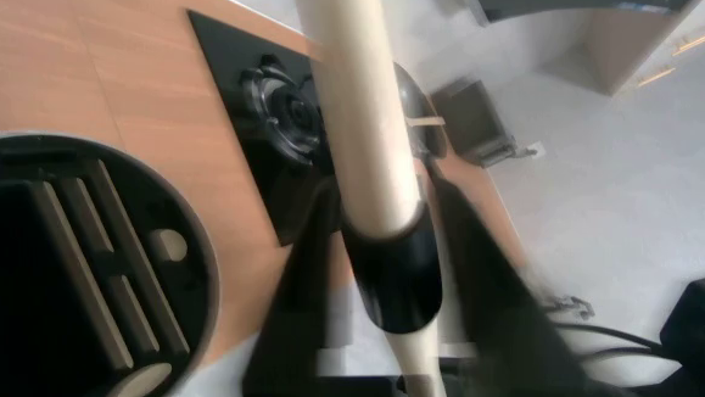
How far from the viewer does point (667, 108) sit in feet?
5.268

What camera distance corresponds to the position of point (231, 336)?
16.16 inches

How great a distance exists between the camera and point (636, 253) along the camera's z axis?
167.1 cm

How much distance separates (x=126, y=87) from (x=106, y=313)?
0.331 meters

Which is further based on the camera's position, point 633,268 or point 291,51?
point 633,268

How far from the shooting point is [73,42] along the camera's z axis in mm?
391

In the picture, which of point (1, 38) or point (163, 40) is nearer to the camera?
point (1, 38)

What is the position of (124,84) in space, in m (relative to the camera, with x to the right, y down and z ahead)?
(-0.242, -0.121, 0.423)

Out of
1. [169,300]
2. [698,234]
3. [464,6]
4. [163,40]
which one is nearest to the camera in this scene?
[169,300]

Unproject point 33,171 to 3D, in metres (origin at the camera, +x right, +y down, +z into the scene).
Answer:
(-0.134, -0.011, 0.167)

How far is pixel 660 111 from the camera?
1619 mm

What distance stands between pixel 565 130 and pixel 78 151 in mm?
1966

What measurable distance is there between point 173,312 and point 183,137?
1.053 feet

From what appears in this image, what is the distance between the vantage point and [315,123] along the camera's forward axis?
72.9 centimetres

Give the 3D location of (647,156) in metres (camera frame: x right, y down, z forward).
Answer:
(1.251, -0.179, 1.647)

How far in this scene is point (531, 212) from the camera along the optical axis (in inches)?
73.34

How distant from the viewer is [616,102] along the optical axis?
66.50 inches

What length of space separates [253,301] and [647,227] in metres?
1.821

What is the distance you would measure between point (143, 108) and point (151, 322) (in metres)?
0.321

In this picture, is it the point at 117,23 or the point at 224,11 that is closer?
the point at 117,23

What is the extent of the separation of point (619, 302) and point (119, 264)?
6.641ft

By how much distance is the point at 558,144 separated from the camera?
5.922ft

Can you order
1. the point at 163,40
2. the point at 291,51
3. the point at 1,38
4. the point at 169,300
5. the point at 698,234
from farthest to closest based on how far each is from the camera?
the point at 698,234
the point at 291,51
the point at 163,40
the point at 1,38
the point at 169,300
